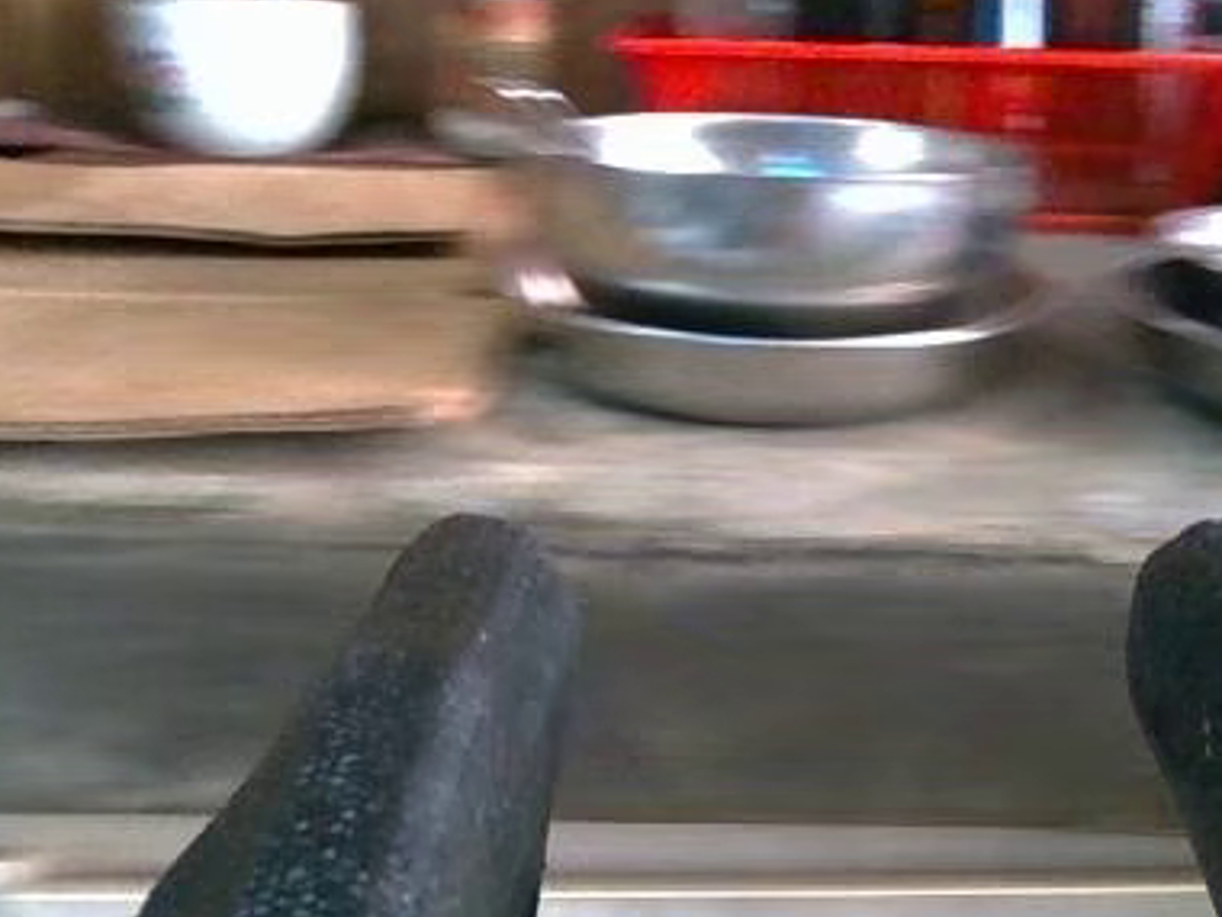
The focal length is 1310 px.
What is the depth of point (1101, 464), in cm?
32.5
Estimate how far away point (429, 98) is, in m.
0.763
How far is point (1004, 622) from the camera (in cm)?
28.4
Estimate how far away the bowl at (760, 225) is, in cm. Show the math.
Real size ≈ 12.7 cm
Edges: (539, 216), (1015, 236)
Apparent size = √((1015 - 539)² + (236 - 216)²) = 476 px
Depth = focal length · real size / apparent size = 1310 · 12.7 / 476 = 35.0 cm
